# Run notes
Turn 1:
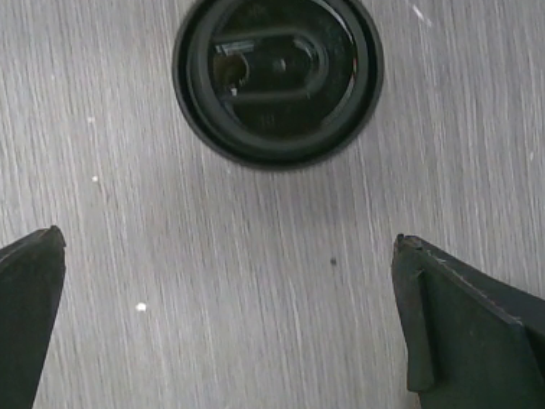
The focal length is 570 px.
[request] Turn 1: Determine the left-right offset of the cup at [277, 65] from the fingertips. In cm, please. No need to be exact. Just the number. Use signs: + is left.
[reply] -2
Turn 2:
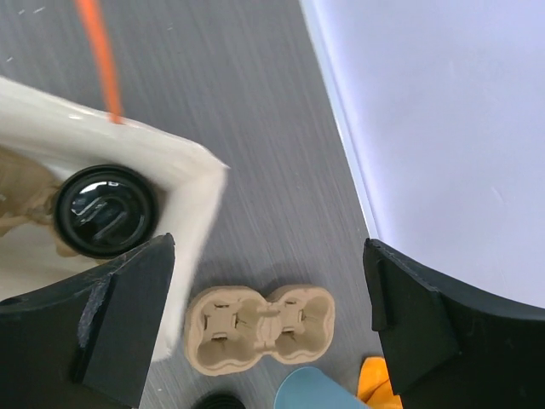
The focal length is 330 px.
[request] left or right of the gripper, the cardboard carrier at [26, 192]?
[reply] left
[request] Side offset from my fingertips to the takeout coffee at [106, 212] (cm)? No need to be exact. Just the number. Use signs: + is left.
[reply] +15
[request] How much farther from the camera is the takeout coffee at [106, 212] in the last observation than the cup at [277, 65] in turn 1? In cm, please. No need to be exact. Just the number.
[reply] 7
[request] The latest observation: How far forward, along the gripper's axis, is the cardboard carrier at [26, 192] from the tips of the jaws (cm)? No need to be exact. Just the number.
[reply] 15
